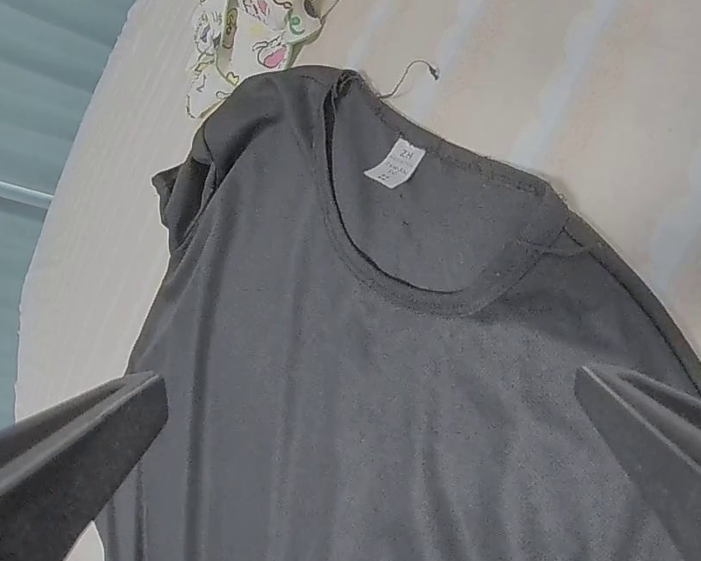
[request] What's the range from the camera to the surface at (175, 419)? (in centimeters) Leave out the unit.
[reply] 39.1
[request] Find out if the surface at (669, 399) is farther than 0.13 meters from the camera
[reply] No
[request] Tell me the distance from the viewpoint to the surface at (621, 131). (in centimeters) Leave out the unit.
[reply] 15.9
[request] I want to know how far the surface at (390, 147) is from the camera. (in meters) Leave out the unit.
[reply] 0.249
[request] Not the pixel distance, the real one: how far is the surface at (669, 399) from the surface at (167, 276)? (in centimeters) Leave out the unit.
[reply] 43.3
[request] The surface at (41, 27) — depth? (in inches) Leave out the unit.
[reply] 45.6
